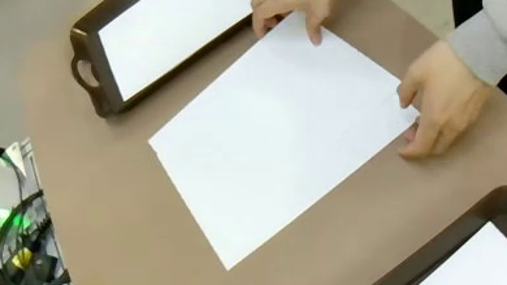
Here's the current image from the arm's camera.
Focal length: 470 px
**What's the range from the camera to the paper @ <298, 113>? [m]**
0.596

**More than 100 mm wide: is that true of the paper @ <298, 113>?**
yes

